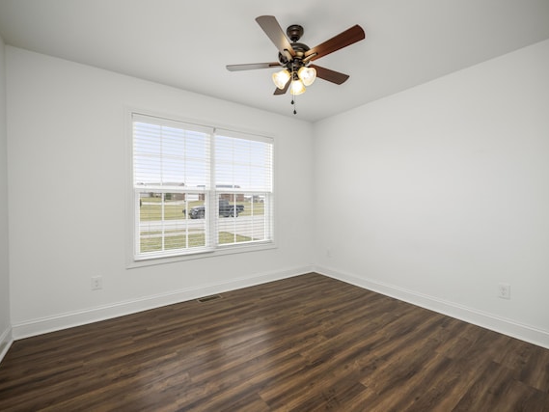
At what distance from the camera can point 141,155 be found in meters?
3.06

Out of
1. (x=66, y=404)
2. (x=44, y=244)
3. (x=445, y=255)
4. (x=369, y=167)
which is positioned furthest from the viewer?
(x=369, y=167)

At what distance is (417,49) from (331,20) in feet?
3.21

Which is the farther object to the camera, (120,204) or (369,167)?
(369,167)

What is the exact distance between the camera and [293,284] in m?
3.97

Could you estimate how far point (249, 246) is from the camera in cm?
393

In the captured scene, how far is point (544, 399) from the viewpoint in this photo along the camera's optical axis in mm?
1670

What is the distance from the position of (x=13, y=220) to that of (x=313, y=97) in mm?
3579

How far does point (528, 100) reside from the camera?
2396 mm

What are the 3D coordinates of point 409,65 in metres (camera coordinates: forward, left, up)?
(2.69, -1.42, 1.48)

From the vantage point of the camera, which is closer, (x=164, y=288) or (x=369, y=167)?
(x=164, y=288)

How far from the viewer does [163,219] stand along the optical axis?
3215mm

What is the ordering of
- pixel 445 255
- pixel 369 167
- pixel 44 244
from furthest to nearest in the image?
pixel 369 167 > pixel 445 255 > pixel 44 244

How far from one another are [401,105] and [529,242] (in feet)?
6.73

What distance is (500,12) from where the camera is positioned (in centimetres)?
194

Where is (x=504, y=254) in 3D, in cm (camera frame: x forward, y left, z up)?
(254, -228, -48)

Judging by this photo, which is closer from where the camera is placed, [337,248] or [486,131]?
[486,131]

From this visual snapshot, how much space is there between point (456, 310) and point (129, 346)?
11.0ft

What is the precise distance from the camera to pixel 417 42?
231 centimetres

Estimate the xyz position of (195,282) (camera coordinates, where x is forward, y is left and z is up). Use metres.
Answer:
(3.42, 1.05, -1.01)

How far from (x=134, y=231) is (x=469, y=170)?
3816 millimetres

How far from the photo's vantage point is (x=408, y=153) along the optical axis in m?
3.33

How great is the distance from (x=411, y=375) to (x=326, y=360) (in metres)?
0.62
